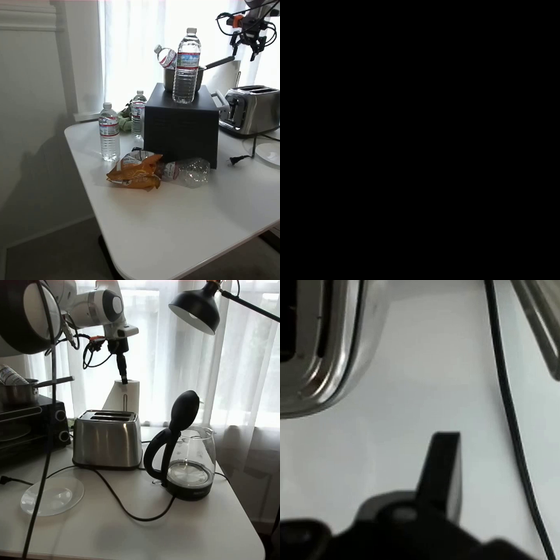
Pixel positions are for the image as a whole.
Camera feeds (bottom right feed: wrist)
Guess how far the spot at (427,529) is from the lens.
113 millimetres.
Estimate the distance between the camera and the spot at (467,380).
481 millimetres.
Q: distance between the spot at (439,474) and the spot at (323,548)?
33 millimetres.
